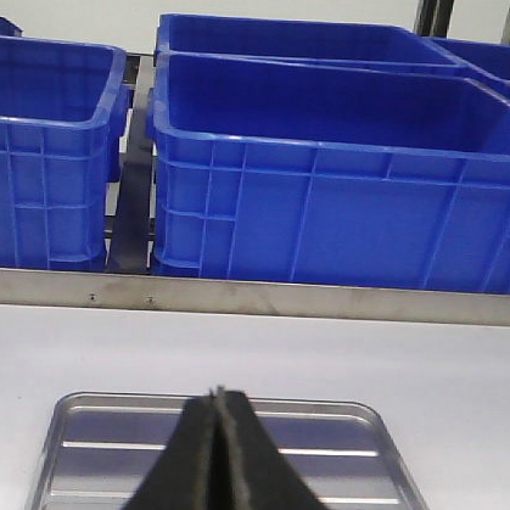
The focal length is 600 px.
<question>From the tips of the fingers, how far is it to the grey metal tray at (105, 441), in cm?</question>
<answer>The Euclidean distance from the gripper fingertips to the grey metal tray is 30.9 centimeters.</answer>
